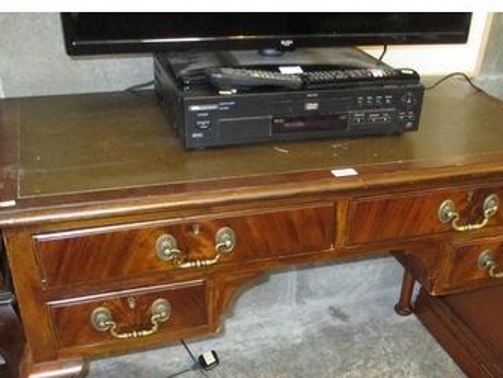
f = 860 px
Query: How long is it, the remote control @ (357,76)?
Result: approximately 0.22 m
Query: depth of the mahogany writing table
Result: approximately 1.54 m
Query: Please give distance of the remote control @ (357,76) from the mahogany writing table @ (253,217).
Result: approximately 0.35 m
